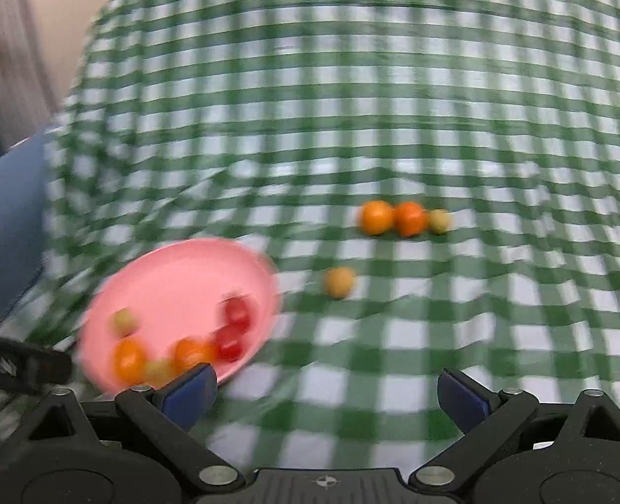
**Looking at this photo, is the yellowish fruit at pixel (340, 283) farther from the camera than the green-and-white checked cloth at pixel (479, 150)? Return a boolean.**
False

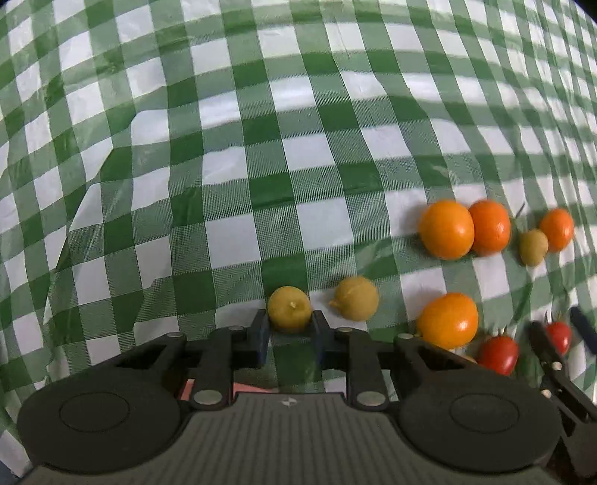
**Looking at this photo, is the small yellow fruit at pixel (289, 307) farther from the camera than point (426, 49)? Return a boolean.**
False

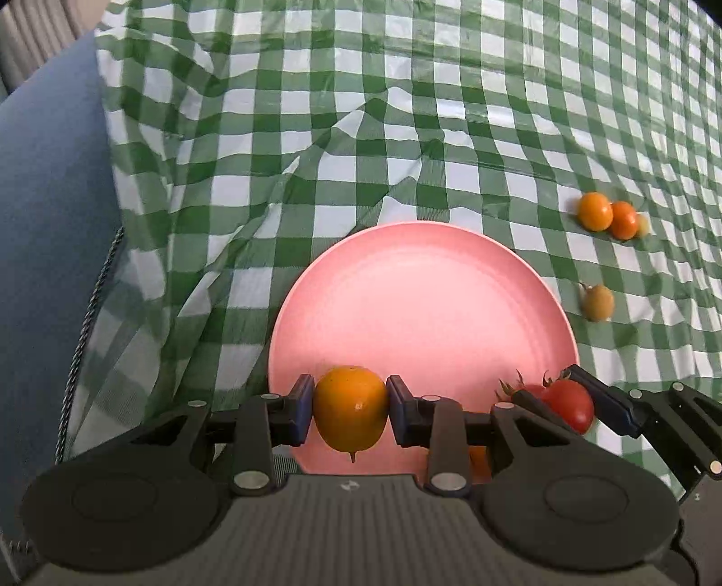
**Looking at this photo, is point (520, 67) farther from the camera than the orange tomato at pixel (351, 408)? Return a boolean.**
True

